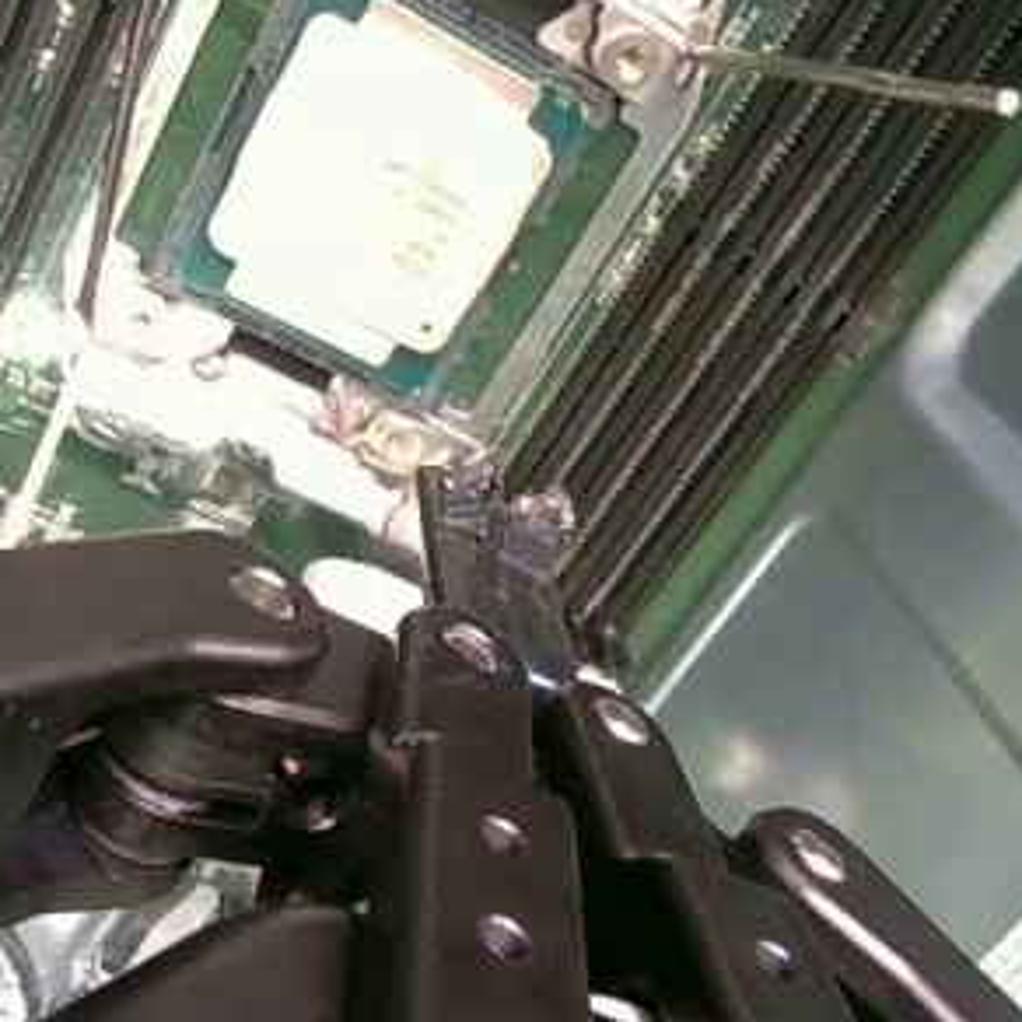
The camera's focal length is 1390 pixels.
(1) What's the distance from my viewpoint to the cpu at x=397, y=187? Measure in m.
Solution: The depth is 0.208 m.
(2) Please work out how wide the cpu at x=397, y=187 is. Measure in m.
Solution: Best guess: 0.042 m.
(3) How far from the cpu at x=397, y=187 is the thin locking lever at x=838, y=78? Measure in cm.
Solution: approx 6.6 cm
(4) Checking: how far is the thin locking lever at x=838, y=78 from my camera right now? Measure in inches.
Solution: The depth is 6.6 in.
